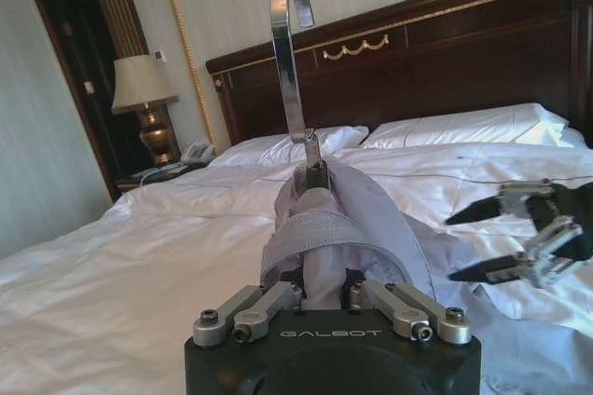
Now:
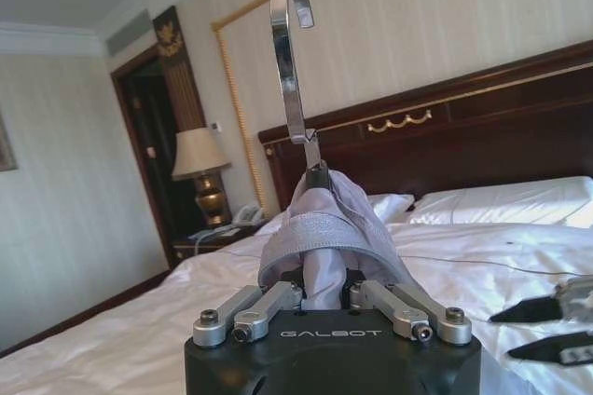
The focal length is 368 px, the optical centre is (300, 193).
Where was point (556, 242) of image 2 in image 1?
[504, 155]
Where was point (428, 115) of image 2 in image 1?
[385, 41]
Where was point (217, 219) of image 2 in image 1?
[165, 157]
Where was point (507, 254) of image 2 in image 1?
[457, 168]
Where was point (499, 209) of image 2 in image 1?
[451, 132]
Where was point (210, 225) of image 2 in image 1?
[157, 164]
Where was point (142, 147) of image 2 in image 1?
[77, 80]
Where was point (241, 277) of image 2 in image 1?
[183, 205]
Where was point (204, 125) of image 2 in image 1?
[146, 53]
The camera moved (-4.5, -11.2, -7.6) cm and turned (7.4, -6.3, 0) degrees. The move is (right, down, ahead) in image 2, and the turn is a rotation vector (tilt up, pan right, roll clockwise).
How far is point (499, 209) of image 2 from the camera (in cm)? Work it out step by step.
Same point in image 1: (451, 132)
Lens distortion: small
Without the rotation = (451, 132) rotated by (-7.4, 6.3, 0) degrees = (498, 178)
Parallax in y = 178 - 209 = -31 px
Pixels from centre = 178 - 193 = -15 px
Depth = (focal length * move down - pixels from centre * move ahead) / parallax = (368 * (-11.2) - (-15) * (-7.6)) / (-31) = (-4121.6 - 114) / (-31) = -4235.6 / (-31) = 136.6 cm
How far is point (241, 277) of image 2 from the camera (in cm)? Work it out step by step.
Same point in image 1: (183, 205)
Lens distortion: small
Without the rotation = (183, 205) rotated by (-7.4, 6.3, 0) degrees = (225, 252)
Parallax in y = 252 - 277 = -25 px
Pixels from centre = 252 - 193 = 59 px
Depth = (focal length * move down - pixels from centre * move ahead) / parallax = (368 * (-11.2) - 59 * (-7.6)) / (-25) = (-4121.6 - (-448.4)) / (-25) = -3673.2 / (-25) = 146.9 cm
